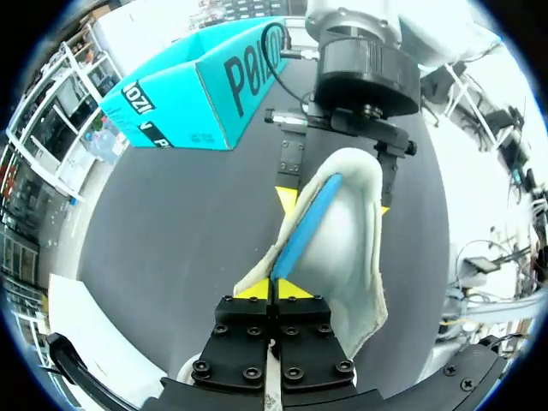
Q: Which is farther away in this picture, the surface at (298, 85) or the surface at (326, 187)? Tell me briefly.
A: The more distant is the surface at (298, 85).
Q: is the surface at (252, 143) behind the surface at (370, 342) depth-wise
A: Yes.
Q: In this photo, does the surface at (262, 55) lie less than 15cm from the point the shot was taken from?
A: No.
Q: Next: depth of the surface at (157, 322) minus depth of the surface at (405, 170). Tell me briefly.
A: -6.1cm.
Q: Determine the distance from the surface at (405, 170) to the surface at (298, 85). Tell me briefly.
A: Approximately 29.4cm.
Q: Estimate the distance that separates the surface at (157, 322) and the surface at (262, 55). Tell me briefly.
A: Approximately 48.1cm.
